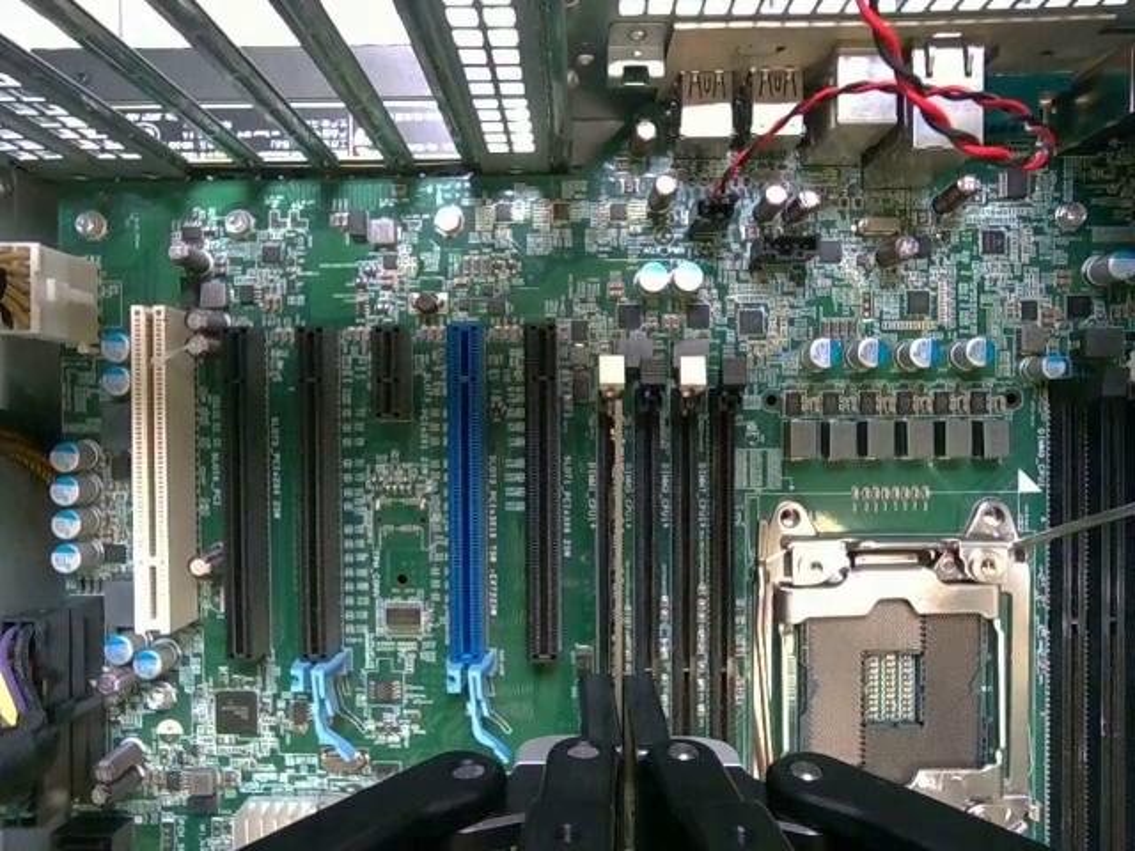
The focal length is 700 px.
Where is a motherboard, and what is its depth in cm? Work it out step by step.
Position in the image: (458, 444)
Endpoints: (72, 503), (1053, 488)
Apparent size = √((1053 − 72)² + (503 − 488)²) = 981 px
Actual size ≈ 27.2 cm
Distance from the camera = focal length × actual size / apparent size = 700 × 27.2 / 981 = 19.4 cm
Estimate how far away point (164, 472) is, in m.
0.182
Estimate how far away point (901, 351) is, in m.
0.189
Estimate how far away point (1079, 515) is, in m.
0.191
